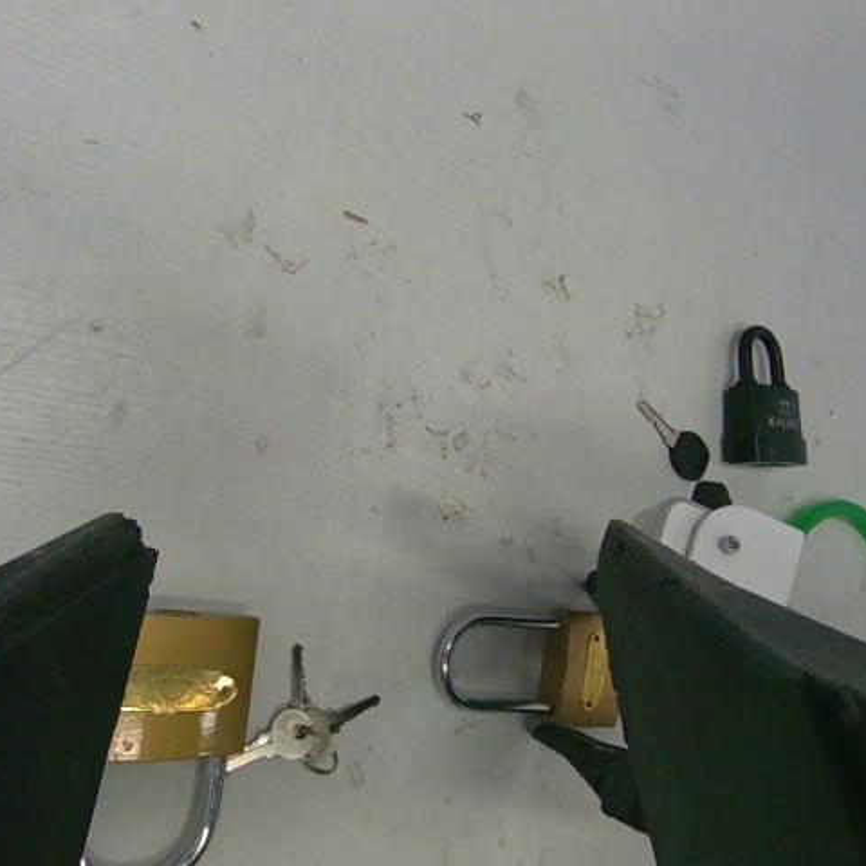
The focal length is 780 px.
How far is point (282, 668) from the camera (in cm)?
31.4
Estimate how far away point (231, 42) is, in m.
0.315
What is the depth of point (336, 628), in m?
0.328
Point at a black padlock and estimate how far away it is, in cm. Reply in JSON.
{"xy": [764, 406], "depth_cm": 46.7}
